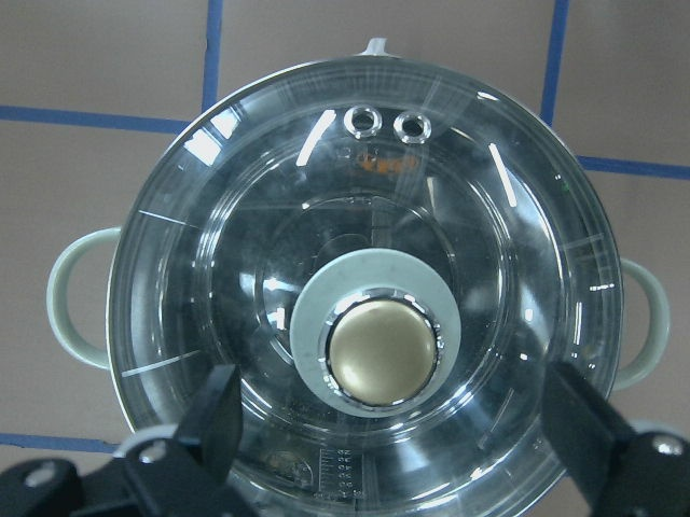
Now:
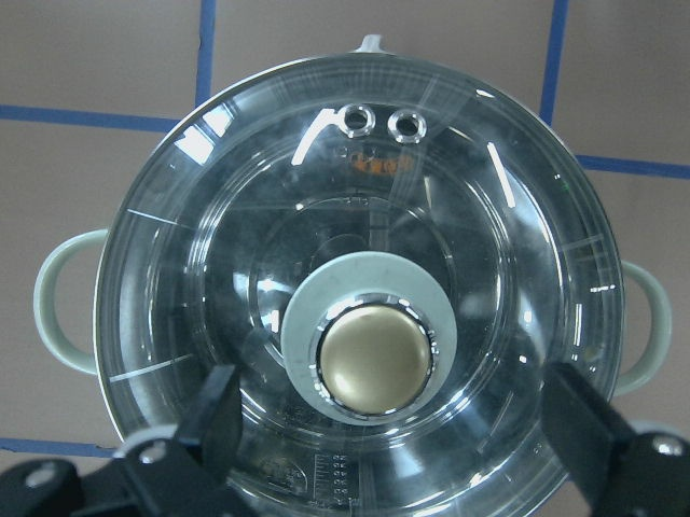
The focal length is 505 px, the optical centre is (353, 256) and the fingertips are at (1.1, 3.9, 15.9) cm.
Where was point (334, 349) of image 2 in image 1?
[343, 343]
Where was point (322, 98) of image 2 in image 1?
[329, 100]
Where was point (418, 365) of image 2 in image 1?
[424, 358]
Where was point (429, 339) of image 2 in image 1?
[435, 333]
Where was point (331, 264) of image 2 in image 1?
[339, 260]
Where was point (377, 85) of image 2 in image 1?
[382, 87]
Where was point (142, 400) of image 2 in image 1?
[153, 394]
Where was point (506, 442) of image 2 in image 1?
[507, 436]
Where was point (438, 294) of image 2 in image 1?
[443, 290]
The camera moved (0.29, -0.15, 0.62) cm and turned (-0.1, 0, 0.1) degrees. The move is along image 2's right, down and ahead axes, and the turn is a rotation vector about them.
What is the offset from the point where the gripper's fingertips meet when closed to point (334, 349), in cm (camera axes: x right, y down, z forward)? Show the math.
Match in image 1: (343, 343)
Lens distortion: small
Without the rotation = (343, 343) rotated by (0.1, 0, -0.1) degrees = (343, 342)
Disparity in x = 343 - 334 = 9 px, too small to triangulate
Depth: about 17.0 cm
Right of the camera = (x - centre x) * depth / focal length = (334 - 353) * 17.0 / 505 = -0.6 cm
Down from the camera = (y - centre y) * depth / focal length = (349 - 256) * 17.0 / 505 = 3.1 cm
Offset = (right, down, depth) - fingertips = (-0.6, 3.1, 17.0) - (1.1, 3.9, 15.9) = (-1.7, -0.8, 1.1) cm
Would closing now pinch that exact spot? maybe
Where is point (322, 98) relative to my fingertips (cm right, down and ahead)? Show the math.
Match in image 1: (329, 100)
Lens distortion: small
Without the rotation = (329, 100) rotated by (0.1, 0, -0.1) degrees = (329, 99)
Disparity in x = 329 - 322 = 7 px, too small to triangulate
Depth: about 22.3 cm
Right of the camera = (x - centre x) * depth / focal length = (322 - 353) * 22.3 / 505 = -1.4 cm
Down from the camera = (y - centre y) * depth / focal length = (98 - 256) * 22.3 / 505 = -7.0 cm
Offset = (right, down, depth) - fingertips = (-1.4, -7.0, 22.3) - (1.1, 3.9, 15.9) = (-2.5, -10.9, 6.4) cm
Would closing now pinch that exact spot? no
